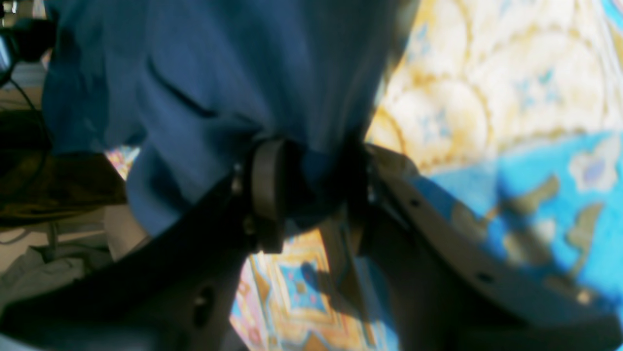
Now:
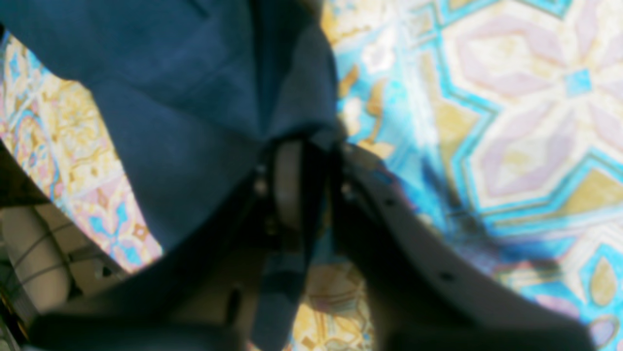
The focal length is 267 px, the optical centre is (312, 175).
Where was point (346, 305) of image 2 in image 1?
out of view
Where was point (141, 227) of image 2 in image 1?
[241, 283]
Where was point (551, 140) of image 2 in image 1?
out of view
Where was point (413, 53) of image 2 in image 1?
out of view
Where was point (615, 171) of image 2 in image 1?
out of view
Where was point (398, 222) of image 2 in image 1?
on the gripper
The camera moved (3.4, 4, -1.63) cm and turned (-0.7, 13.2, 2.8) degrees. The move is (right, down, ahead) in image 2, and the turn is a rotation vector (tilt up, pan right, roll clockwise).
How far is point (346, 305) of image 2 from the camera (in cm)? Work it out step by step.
Match in image 1: out of view, so can't triangulate
Estimated depth: about 13.4 cm
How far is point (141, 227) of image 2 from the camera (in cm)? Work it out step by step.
Match in image 1: (241, 283)
Lens distortion: small
Corrected for the turn = (241, 283) rotated by (0.7, -13.2, -2.8) degrees = (176, 294)
Shift in y = 294 - 227 = 67 px
Pixels from centre = 294 - 175 = 119 px
Depth = (focal length * move down - pixels from centre * move ahead) / shift = (267 * 4 - 119 * (-1.63)) / 67 = (1068 - (-193.97)) / 67 = 1261.97 / 67 = 18.8 cm
